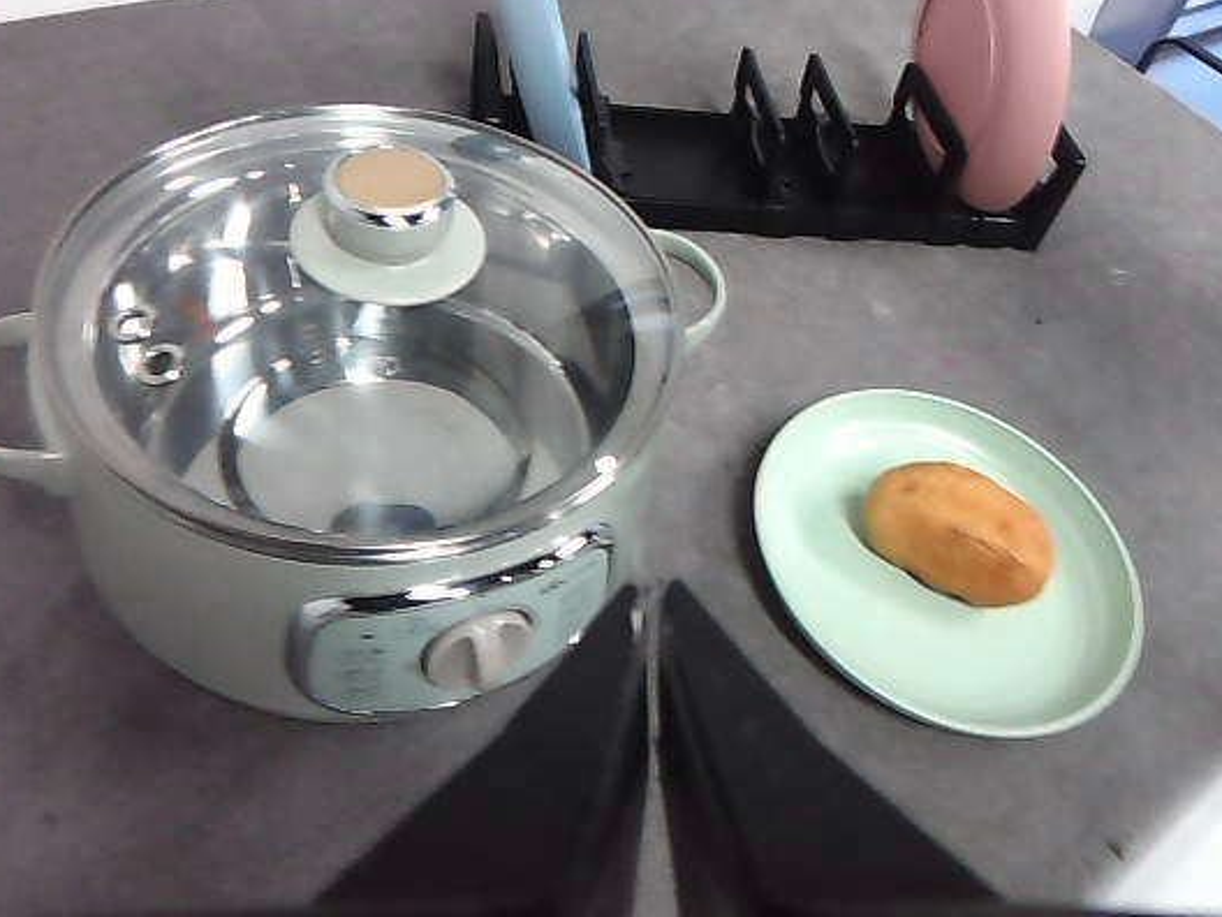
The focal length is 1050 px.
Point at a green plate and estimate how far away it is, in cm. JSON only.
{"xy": [915, 665], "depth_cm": 50.9}
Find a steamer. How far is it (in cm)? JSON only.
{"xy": [200, 596], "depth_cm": 36.0}
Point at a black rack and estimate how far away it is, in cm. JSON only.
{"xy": [822, 179], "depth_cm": 74.2}
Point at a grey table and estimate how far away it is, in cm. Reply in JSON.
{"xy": [1193, 339], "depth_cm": 73.7}
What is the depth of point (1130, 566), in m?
0.55
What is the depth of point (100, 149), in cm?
64.7
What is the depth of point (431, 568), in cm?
34.9
